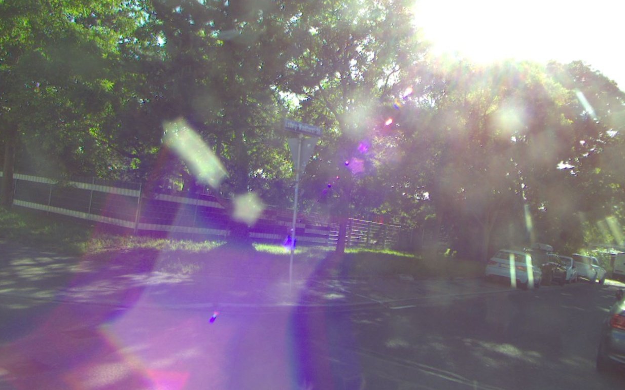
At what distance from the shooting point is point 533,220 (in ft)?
113

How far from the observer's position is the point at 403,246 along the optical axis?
118ft

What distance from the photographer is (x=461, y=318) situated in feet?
33.6

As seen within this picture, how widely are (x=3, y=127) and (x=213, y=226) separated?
304 inches

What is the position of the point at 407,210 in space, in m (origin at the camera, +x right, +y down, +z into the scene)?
(5.70, 0.93, 30.25)

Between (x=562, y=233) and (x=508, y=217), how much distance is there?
5.17m

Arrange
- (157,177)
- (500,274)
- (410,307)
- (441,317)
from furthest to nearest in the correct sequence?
(500,274) → (157,177) → (410,307) → (441,317)

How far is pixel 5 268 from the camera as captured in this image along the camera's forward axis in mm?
7992

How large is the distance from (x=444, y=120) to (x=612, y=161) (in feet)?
78.1

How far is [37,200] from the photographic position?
19.2 meters

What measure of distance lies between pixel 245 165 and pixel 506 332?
749 centimetres

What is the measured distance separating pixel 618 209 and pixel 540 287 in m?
16.3

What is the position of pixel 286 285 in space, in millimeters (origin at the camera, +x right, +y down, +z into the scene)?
(-550, 1853, 10566)

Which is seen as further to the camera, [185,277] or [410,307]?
[410,307]

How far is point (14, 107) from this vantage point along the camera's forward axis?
13.4 meters

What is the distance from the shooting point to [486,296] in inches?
617

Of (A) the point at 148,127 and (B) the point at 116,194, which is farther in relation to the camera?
(B) the point at 116,194

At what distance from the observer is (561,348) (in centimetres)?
844

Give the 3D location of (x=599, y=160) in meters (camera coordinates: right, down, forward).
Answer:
(19.82, -2.26, 34.88)

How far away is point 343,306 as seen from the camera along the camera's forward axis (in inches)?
373

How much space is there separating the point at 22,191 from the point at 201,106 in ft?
41.9

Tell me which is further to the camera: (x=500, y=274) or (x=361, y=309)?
(x=500, y=274)

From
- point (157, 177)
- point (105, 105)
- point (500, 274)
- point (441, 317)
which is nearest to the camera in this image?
point (441, 317)
